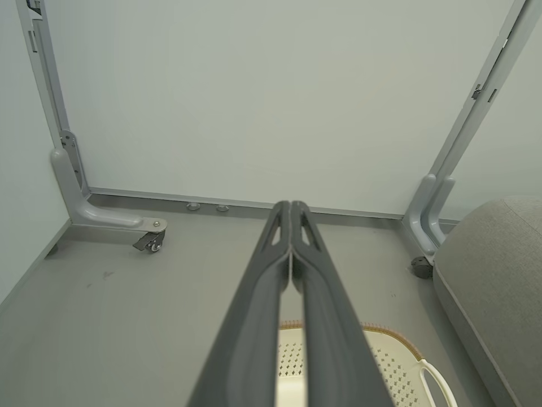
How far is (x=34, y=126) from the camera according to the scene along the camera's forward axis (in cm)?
48.5

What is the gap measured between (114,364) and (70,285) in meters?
0.214

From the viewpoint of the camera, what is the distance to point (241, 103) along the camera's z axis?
2.086ft

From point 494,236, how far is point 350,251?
14.49 inches

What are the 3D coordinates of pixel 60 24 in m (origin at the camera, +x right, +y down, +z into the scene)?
(-0.407, -0.345, 0.519)

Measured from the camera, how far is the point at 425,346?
1.963ft

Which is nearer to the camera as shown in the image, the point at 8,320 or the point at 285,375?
the point at 285,375

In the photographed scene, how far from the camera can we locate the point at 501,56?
60.4 centimetres

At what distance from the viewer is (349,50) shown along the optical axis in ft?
1.901

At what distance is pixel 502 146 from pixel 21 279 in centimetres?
117.4

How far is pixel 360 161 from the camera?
0.745 metres

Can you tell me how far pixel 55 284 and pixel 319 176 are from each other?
0.668 m

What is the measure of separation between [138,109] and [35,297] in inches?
17.58

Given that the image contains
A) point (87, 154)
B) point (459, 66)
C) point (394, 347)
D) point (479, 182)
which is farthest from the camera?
point (479, 182)

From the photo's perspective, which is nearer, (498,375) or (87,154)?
(498,375)

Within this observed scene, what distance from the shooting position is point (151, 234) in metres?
0.678

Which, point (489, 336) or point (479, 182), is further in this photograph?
point (479, 182)

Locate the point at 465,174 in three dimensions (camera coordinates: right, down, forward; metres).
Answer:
(0.583, -0.085, 0.794)

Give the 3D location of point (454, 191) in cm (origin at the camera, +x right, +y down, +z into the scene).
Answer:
(57.0, -3.6, 82.9)

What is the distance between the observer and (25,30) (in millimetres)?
427

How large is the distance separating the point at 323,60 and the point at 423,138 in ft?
1.146

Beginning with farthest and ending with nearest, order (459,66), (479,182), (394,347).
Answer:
1. (479,182)
2. (459,66)
3. (394,347)

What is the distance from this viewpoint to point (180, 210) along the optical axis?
848 millimetres
